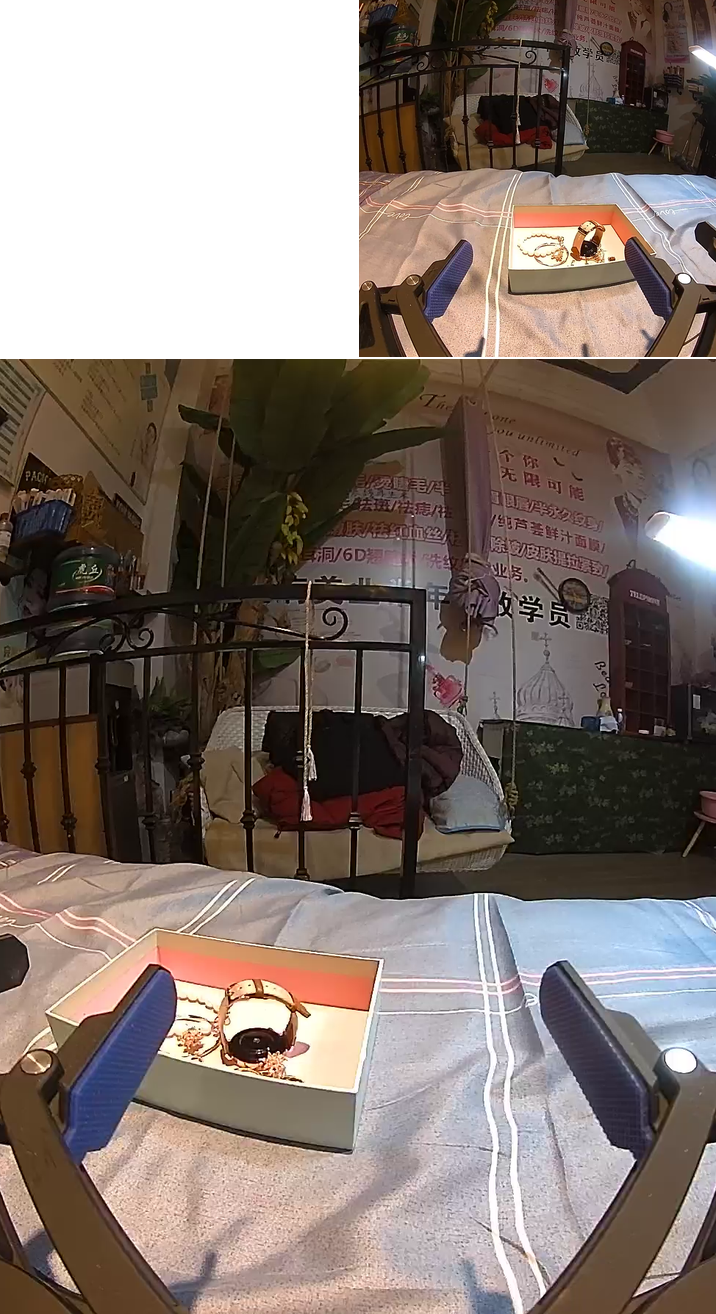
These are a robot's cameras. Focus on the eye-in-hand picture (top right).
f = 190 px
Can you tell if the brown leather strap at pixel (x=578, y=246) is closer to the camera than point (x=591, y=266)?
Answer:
no
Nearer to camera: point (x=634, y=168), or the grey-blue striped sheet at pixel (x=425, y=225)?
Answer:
the grey-blue striped sheet at pixel (x=425, y=225)
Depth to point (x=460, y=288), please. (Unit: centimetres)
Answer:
approximately 20.4 cm
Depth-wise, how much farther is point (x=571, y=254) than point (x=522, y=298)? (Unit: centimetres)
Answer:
approximately 8.1 cm
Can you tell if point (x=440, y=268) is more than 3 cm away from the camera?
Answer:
yes
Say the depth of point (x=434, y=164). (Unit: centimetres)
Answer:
approximately 176.5 cm
